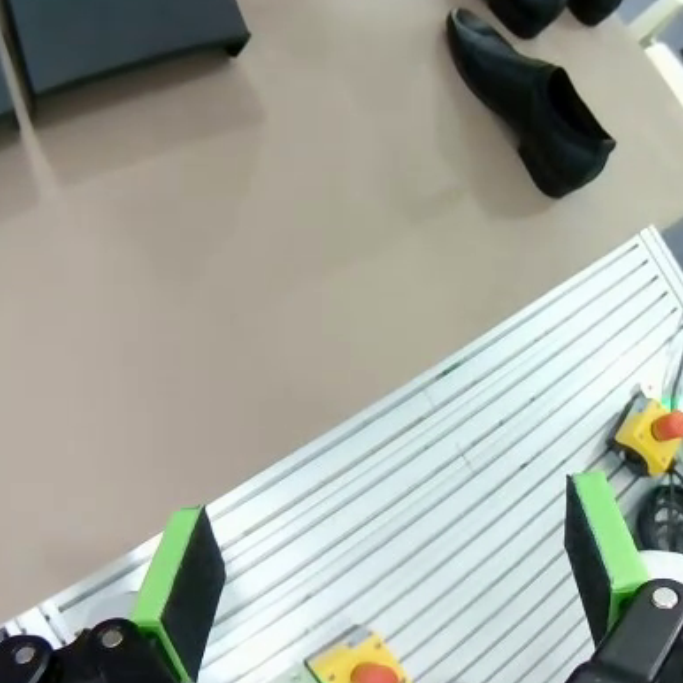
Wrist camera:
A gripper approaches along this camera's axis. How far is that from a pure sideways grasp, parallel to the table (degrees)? Approximately 65 deg.
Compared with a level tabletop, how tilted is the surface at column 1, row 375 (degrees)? Approximately 0 deg.
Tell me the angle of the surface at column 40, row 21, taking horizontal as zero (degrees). Approximately 14 deg.
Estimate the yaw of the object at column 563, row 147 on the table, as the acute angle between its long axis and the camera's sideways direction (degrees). Approximately 56 deg.
